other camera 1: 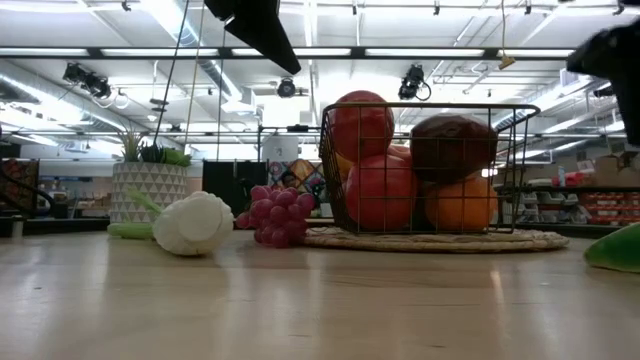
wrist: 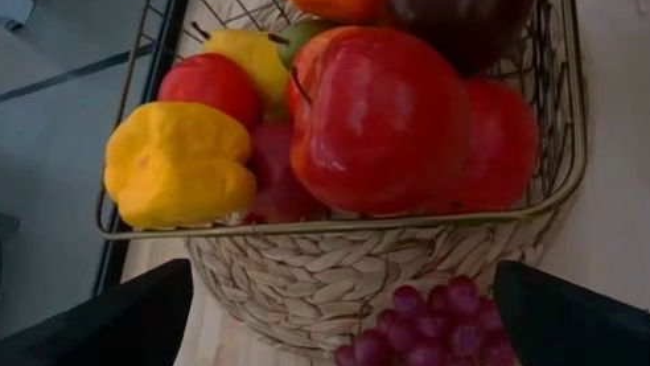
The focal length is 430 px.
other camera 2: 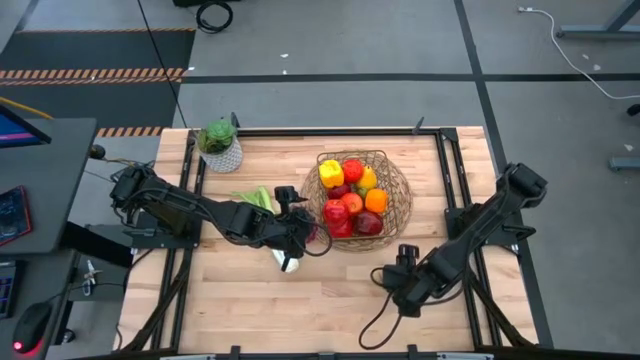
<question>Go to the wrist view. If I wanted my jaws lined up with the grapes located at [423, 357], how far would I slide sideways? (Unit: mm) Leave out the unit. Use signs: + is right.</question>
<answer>49</answer>
